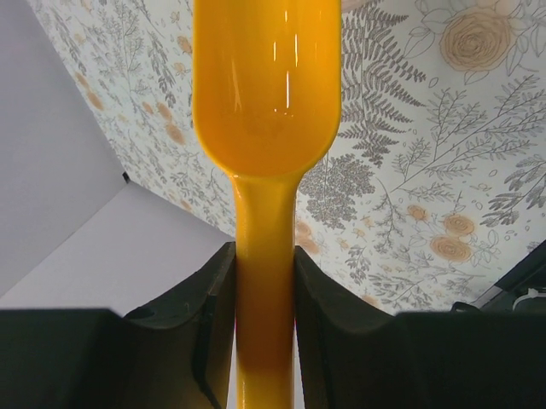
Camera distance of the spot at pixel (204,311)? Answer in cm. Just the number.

7.5

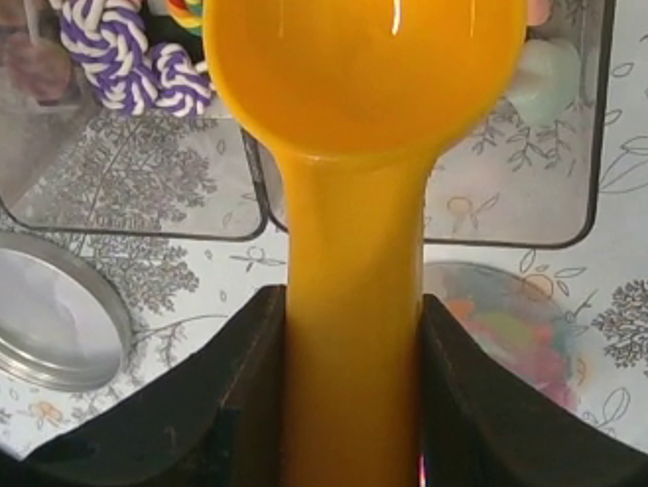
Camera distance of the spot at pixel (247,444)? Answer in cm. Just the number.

8.7

